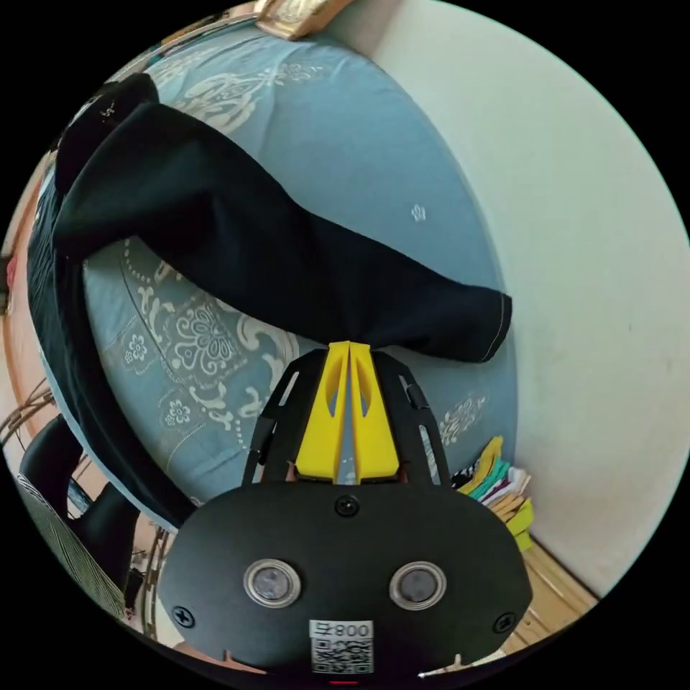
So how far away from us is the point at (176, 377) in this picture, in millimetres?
About 267 millimeters
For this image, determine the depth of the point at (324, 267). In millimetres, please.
About 283 millimeters
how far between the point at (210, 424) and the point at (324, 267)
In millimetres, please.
About 331 millimeters
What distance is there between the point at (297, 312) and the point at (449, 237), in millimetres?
About 326 millimeters
